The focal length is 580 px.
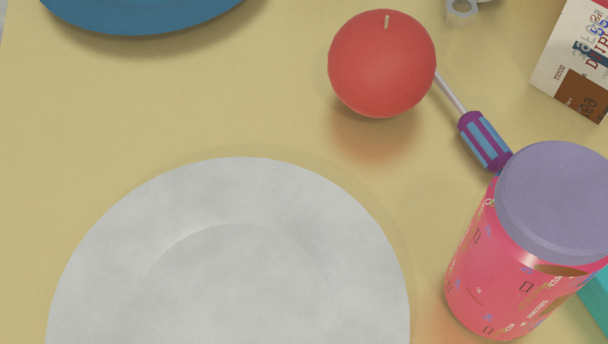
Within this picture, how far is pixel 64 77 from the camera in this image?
48.0cm

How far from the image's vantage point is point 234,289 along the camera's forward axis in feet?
1.239

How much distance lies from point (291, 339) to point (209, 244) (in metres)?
0.086

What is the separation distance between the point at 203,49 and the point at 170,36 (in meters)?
0.033

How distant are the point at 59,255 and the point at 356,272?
0.668 ft

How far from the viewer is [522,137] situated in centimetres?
43.7

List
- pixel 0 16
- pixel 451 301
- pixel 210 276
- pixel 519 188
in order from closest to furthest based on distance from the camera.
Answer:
pixel 519 188, pixel 451 301, pixel 210 276, pixel 0 16

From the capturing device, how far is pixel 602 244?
24.7 cm

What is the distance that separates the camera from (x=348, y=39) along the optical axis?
0.403 metres

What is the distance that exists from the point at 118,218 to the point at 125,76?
0.140 metres

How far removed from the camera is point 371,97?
1.327 ft

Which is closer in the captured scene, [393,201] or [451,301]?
[451,301]

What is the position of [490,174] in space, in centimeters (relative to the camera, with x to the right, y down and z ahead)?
(13.6, 0.2, 42.2)

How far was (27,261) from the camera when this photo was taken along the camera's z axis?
1.299ft

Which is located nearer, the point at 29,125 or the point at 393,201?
the point at 393,201

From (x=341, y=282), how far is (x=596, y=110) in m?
0.234

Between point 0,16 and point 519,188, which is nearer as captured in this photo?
point 519,188

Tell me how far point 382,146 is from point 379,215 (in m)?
0.058

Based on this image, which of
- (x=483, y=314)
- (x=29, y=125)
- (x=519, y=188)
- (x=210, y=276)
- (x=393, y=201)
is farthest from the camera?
(x=29, y=125)

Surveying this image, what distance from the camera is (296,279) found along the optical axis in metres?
0.380

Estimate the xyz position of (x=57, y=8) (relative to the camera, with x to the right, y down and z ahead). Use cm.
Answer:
(-21.3, -14.1, 50.0)

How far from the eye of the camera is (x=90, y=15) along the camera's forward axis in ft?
1.634

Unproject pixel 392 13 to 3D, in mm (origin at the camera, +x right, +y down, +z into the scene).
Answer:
(62, -112, 409)
